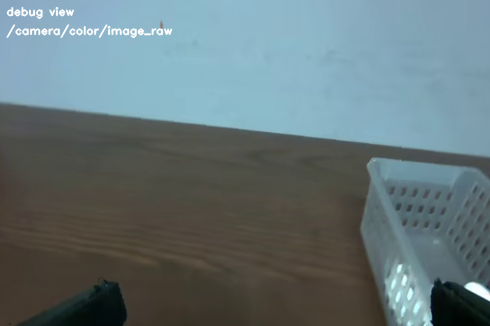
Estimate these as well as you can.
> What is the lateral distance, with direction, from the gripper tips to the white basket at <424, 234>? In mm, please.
183 mm to the right.
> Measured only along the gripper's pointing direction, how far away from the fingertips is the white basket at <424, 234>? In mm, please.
It's 261 mm.
